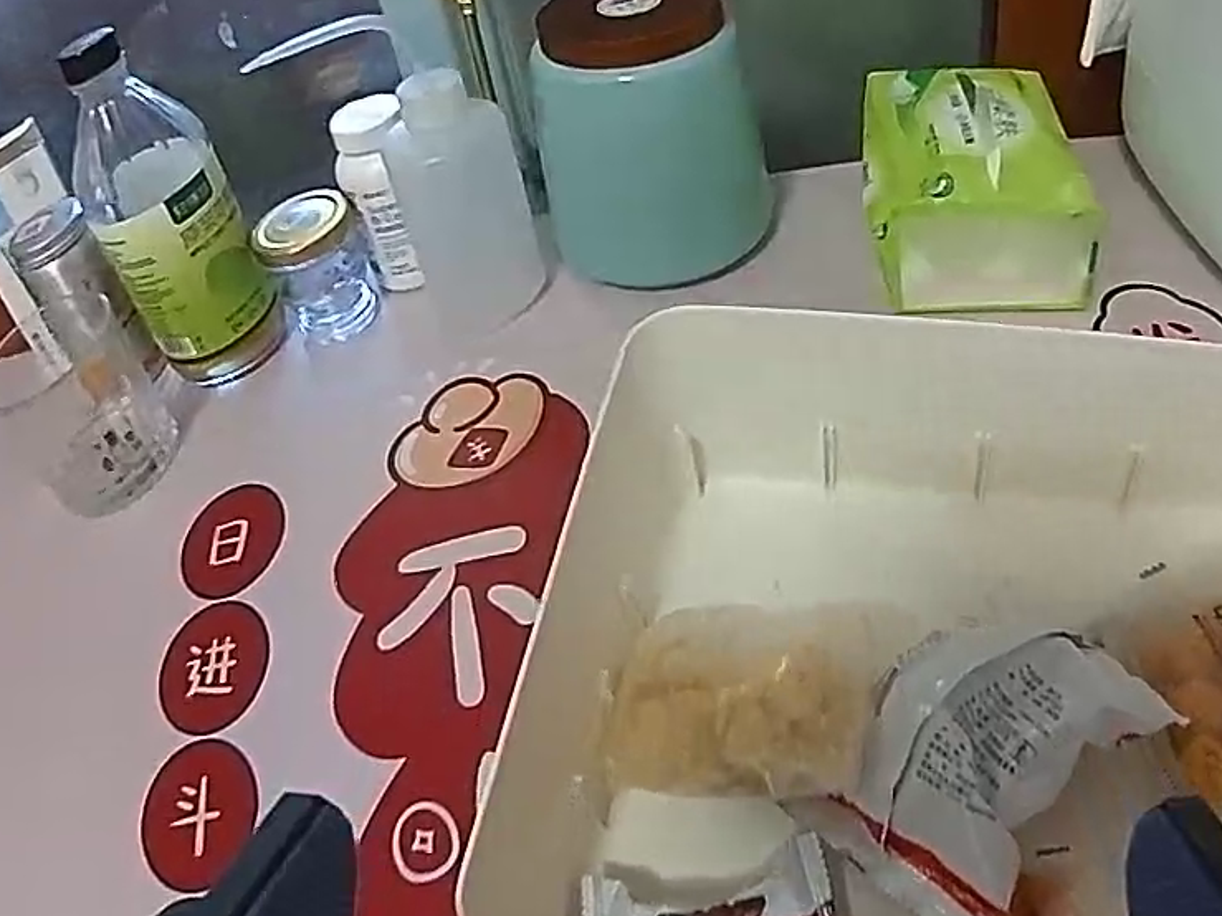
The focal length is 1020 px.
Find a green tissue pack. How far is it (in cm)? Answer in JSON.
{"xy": [978, 189], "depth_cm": 42.5}
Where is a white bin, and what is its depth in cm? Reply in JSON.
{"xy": [1002, 379], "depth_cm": 35.2}
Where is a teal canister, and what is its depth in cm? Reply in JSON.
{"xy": [647, 139], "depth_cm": 43.3}
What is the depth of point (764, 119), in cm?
57.2
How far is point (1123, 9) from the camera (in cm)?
45.6
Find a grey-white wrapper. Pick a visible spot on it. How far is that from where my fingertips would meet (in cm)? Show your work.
Where the fingertips would meet: pixel (727, 796), depth: about 13.1 cm
Grey-white wrapper: pixel (986, 734), depth: about 29.3 cm
Forward = object depth - fingertip depth = 29.3 - 13.1 = 16.2 cm
Right of the fingertips: about 7.7 cm
Down from the fingertips: about 2.6 cm
Distance = sqrt(forward^2 + right^2 + down^2) = sqrt(16.2^2 + 7.7^2 + 2.6^2) = 18.1 cm
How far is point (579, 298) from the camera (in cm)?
50.6
